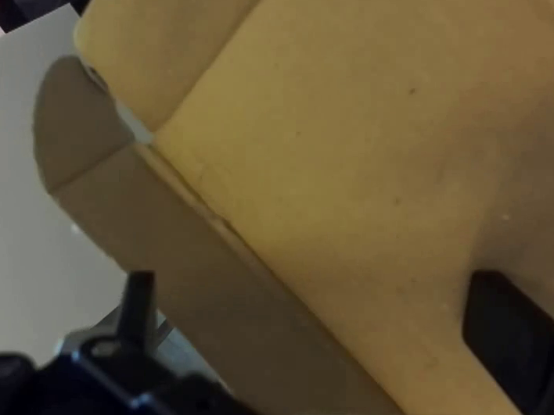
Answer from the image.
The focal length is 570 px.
depth of the surface at (x=543, y=329) = 13.4 centimeters
Distance (the surface at (x=389, y=139), the surface at (x=404, y=301)) = 5.2 centimeters
nearer to lens (the surface at (x=389, y=139) / the surface at (x=282, y=261)) = the surface at (x=389, y=139)
the surface at (x=255, y=215) depth from viewpoint = 19.6 centimeters
the surface at (x=404, y=301) depth value = 18.3 centimeters
depth reading for the surface at (x=216, y=51) = 17.7 centimeters
the surface at (x=282, y=261) / the surface at (x=543, y=329) distance = 8.6 centimeters
